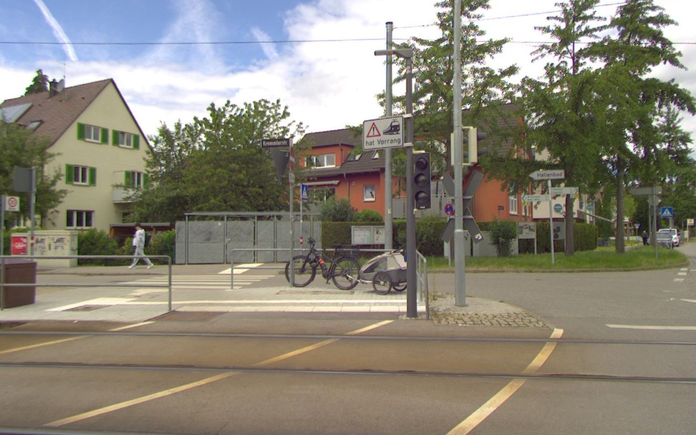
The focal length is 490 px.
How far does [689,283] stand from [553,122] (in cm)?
860

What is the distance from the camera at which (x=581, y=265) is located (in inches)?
703

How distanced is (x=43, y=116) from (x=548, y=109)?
1310 inches

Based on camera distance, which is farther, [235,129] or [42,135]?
[42,135]

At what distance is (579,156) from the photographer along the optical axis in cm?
1926

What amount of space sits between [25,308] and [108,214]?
27723 millimetres

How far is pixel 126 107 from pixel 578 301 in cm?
3468

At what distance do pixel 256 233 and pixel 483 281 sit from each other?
36.7 ft

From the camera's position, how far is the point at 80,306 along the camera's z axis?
8960mm

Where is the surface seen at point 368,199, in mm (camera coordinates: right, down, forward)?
(1472, -1314, 36456)

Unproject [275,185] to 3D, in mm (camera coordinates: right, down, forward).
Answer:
(-4364, -1811, 29183)

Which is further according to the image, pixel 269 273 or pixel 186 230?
pixel 186 230

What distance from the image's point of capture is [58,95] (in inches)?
1406

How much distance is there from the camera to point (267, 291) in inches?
420

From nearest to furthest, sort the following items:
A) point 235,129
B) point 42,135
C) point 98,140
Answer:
1. point 235,129
2. point 42,135
3. point 98,140

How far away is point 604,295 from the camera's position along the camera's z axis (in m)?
10.3

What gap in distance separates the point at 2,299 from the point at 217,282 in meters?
5.85

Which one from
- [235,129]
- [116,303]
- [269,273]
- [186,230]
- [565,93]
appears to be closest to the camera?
[116,303]

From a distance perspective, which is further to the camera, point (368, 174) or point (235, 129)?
point (368, 174)

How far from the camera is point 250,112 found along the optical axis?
2617 centimetres

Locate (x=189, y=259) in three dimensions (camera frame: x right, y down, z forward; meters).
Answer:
(-6.88, 1.75, 21.11)

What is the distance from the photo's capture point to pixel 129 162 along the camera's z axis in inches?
1410

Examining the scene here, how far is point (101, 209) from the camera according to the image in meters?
33.6
